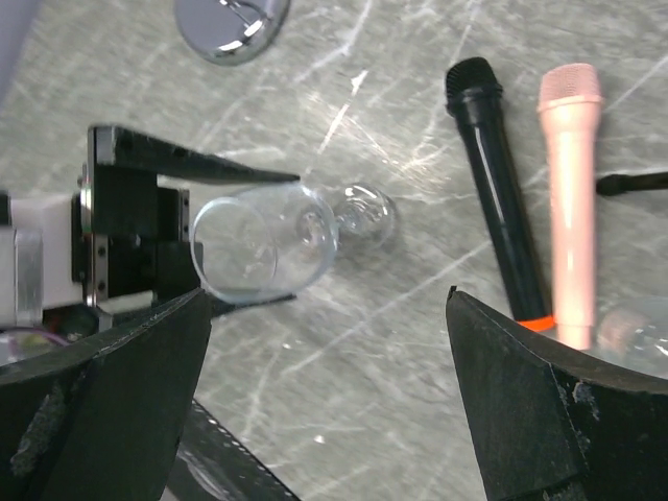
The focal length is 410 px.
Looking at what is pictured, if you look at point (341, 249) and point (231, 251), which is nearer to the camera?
point (231, 251)

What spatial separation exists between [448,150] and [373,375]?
0.239m

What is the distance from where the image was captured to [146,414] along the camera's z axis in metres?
0.102

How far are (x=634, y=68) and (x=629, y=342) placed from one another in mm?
231

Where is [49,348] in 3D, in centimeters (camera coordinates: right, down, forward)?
(-41.7, 14.2, 57.9)

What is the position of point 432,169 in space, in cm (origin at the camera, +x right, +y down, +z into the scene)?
(8.9, -7.7, 40.4)

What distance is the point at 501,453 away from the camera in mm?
96

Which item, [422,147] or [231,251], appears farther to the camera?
[422,147]

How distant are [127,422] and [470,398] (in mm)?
91

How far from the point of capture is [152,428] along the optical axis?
105mm

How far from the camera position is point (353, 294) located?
432mm

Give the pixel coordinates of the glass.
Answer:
[266,245]

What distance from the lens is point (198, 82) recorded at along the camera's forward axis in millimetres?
498

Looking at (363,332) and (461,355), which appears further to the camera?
(363,332)

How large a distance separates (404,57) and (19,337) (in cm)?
66.1

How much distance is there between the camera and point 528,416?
0.082m

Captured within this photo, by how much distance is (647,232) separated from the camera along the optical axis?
0.343 metres

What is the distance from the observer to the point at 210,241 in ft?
0.825
